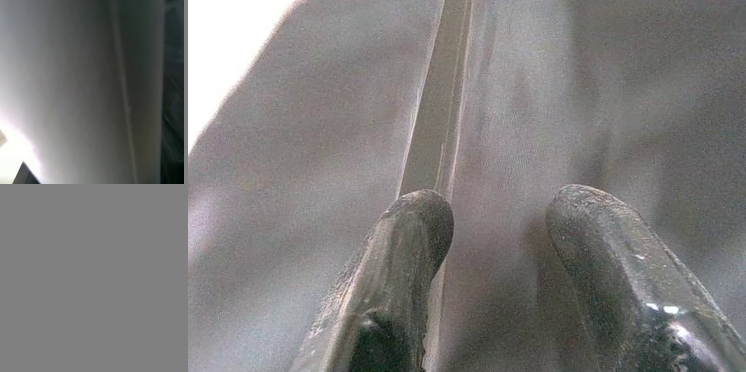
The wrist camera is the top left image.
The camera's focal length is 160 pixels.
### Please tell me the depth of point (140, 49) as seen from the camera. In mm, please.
76 millimeters or so.

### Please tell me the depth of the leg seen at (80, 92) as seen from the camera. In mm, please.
42 millimeters or so.

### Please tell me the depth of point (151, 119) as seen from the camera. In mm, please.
73 millimeters or so.

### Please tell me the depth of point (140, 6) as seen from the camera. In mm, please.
85 millimeters or so.

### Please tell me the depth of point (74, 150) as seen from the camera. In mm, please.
47 millimeters or so.

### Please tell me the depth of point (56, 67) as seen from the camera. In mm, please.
40 millimeters or so.

